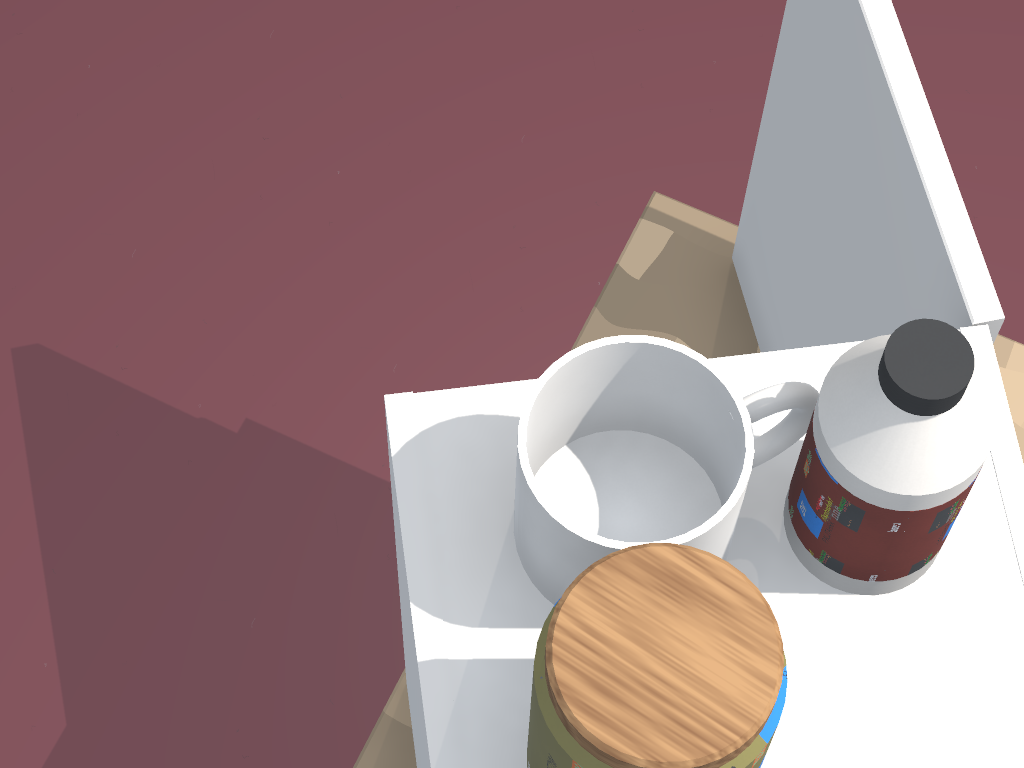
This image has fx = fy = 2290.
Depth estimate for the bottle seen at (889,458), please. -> approximately 2.6 ft
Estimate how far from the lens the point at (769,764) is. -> approximately 2.8 ft
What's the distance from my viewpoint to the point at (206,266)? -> approximately 6.9 ft
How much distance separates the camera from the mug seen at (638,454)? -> approximately 2.9 ft
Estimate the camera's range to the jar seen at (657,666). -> approximately 2.4 ft
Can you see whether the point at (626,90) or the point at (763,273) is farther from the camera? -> the point at (626,90)
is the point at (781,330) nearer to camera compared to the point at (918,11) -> yes
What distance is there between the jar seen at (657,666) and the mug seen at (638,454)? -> approximately 0.6 ft
